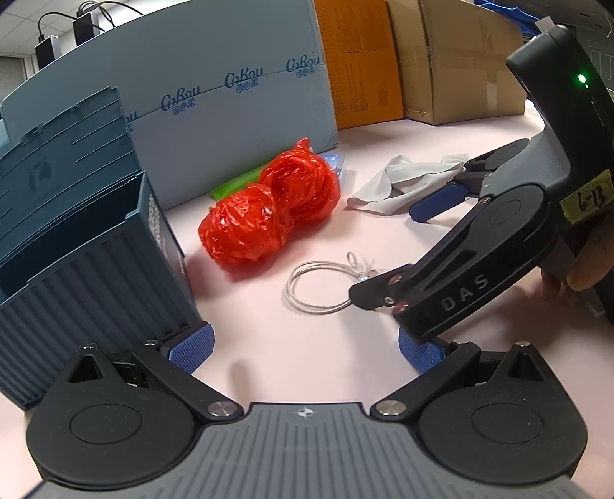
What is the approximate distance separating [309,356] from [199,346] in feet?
0.207

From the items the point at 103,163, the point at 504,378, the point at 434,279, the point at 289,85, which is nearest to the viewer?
the point at 504,378

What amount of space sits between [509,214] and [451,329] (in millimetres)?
82

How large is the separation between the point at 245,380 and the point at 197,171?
30.5 centimetres

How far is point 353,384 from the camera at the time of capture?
138 millimetres

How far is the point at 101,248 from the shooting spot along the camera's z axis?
0.419 feet

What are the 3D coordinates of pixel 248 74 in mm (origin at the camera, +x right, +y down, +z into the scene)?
(-76, -242, 319)

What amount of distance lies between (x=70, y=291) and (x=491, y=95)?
2.551ft

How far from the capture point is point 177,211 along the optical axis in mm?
359

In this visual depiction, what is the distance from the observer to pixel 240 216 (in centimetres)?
20.7

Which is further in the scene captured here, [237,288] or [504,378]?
[237,288]

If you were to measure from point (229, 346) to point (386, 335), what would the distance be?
0.097m

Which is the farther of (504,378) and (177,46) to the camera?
(177,46)

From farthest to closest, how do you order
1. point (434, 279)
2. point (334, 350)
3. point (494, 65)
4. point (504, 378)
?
point (494, 65), point (334, 350), point (434, 279), point (504, 378)

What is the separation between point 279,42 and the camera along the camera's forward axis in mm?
310

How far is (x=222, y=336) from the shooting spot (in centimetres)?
17.9

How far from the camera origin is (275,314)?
18.8 centimetres

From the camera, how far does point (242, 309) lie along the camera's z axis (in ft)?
0.643

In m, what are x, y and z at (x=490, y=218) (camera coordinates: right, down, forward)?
(0.080, -0.017, 0.106)

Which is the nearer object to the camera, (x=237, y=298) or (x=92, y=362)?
(x=92, y=362)

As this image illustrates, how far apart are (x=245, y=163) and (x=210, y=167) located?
0.168 feet

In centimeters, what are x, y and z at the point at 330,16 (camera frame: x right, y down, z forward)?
(4.5, -44.7, 39.2)

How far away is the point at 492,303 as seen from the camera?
157mm
